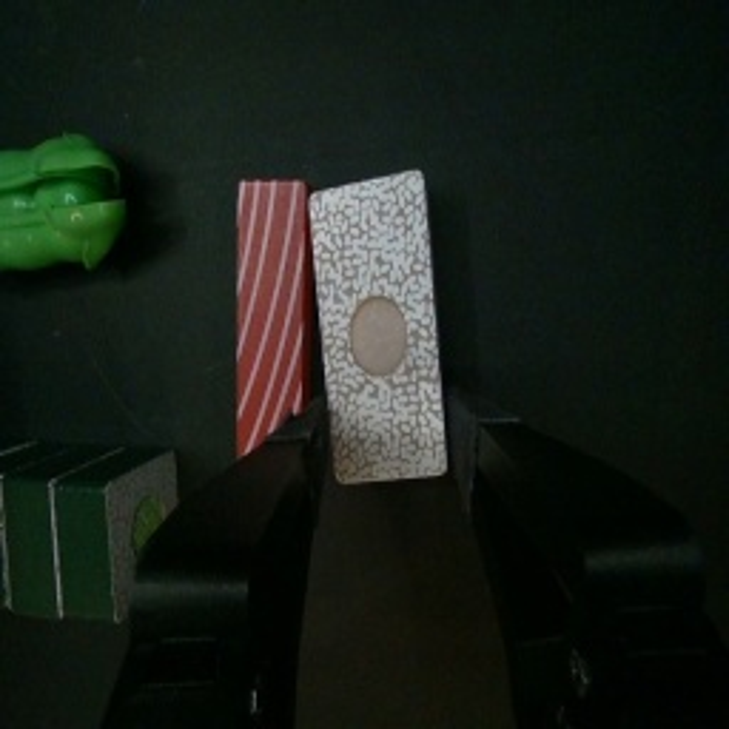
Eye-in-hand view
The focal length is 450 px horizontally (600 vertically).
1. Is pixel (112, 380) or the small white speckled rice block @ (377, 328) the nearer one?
small white speckled rice block @ (377, 328)
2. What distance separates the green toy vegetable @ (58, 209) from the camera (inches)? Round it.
6
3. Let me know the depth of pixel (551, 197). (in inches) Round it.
6
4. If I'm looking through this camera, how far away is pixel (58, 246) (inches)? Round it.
6
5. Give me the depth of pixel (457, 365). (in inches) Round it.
6
